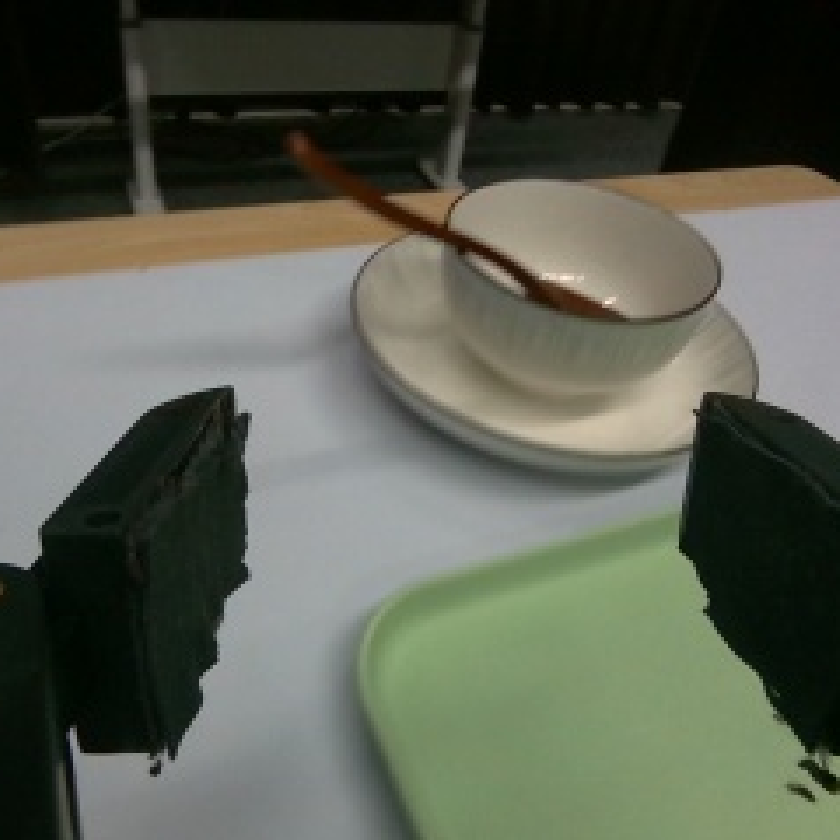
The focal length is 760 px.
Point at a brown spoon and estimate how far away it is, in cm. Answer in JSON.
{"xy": [316, 162], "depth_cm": 25.4}
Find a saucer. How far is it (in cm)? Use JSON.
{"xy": [621, 432], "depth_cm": 32.1}
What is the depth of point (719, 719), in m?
0.235
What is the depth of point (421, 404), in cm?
29.5
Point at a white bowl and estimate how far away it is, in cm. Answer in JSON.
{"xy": [603, 243], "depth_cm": 35.4}
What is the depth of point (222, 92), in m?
1.688
